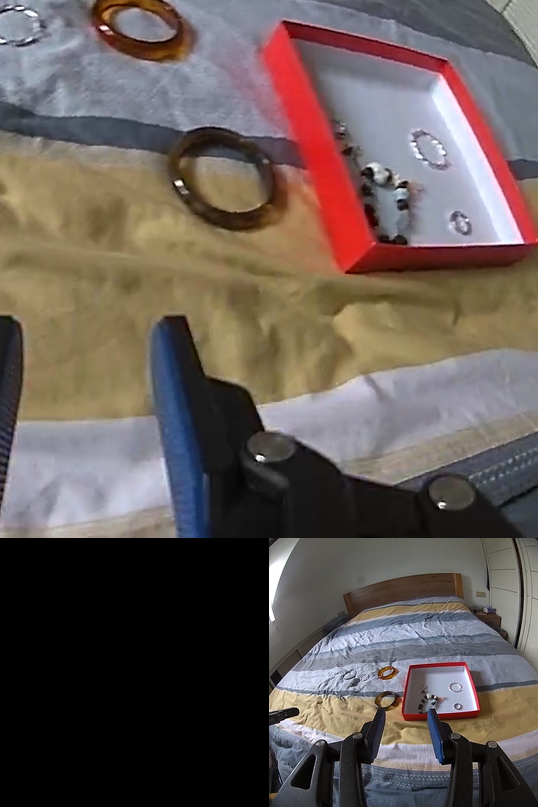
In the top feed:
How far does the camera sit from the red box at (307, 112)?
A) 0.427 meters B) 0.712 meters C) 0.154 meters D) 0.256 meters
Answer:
A
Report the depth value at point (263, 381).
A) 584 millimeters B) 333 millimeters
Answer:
B
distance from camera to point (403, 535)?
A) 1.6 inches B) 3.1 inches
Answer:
B
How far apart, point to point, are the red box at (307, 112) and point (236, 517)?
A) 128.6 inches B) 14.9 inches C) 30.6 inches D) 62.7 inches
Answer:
B
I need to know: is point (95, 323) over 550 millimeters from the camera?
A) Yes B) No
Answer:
B
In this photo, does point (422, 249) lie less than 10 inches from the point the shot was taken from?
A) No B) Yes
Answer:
A
